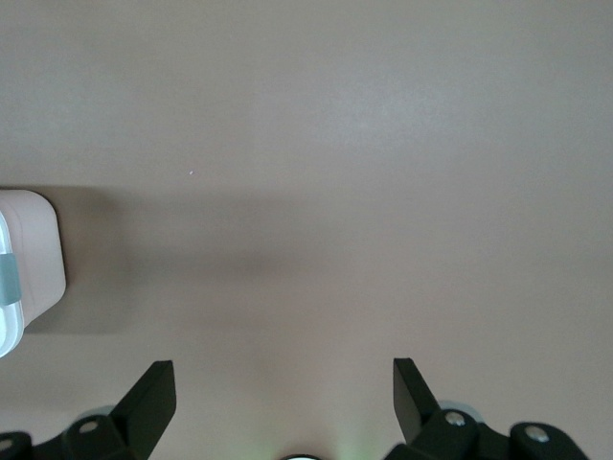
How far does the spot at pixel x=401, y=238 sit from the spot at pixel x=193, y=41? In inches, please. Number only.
16.9

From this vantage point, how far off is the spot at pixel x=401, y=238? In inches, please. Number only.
23.2

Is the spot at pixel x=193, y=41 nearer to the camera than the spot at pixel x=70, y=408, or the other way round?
spot at pixel x=193, y=41

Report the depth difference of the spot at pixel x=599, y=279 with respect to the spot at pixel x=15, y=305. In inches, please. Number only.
4.5

